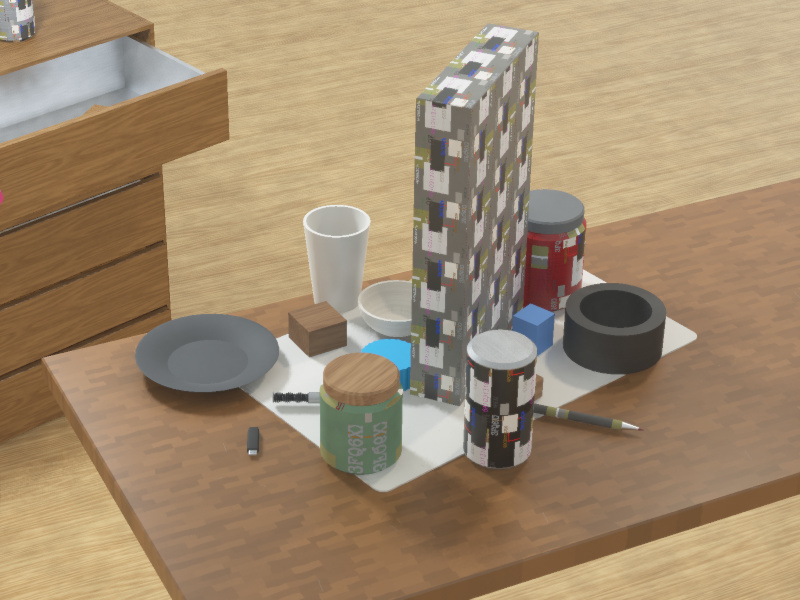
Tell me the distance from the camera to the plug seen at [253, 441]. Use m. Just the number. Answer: 1.78
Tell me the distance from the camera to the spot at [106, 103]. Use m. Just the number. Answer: 2.90
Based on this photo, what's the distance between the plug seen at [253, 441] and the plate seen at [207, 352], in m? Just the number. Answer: 0.17
